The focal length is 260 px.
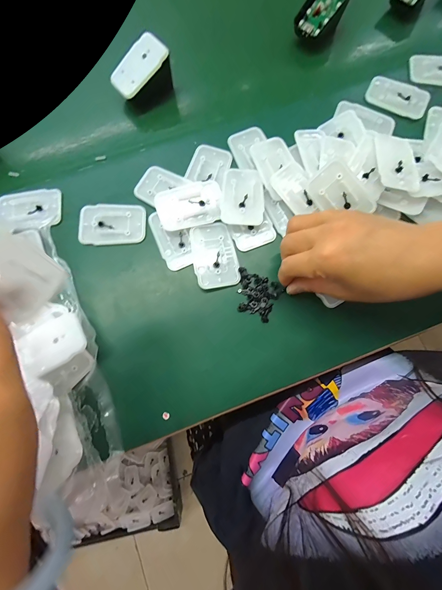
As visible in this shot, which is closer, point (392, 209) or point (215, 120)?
point (392, 209)

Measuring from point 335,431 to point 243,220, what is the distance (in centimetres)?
21.2

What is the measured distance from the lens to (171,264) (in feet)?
0.869

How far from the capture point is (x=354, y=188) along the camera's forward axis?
25.5 centimetres

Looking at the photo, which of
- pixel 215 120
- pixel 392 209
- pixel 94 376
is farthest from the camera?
pixel 215 120

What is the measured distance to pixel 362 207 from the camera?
0.259m

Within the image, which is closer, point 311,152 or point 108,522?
point 311,152

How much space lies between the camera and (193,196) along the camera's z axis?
270 mm

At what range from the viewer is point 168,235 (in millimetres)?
266

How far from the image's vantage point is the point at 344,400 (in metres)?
0.283

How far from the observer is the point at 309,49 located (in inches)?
13.37

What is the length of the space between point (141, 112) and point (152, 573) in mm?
1284

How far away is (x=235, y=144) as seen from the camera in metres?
0.288

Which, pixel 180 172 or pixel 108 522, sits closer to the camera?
pixel 180 172

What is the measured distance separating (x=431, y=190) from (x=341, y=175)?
92mm

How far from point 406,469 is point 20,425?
199 millimetres

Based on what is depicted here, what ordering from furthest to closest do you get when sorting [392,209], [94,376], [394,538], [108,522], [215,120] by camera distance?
1. [108,522]
2. [215,120]
3. [392,209]
4. [94,376]
5. [394,538]

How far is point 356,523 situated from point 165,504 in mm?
895

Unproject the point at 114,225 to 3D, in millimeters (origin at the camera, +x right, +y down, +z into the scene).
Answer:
(-112, -74, 271)

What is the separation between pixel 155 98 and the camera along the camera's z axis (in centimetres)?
31.4

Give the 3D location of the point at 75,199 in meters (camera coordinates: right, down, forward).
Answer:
(-0.160, -0.104, 0.281)

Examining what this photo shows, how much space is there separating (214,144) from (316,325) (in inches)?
9.48

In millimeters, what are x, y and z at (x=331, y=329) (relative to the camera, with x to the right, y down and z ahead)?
(129, 41, 301)
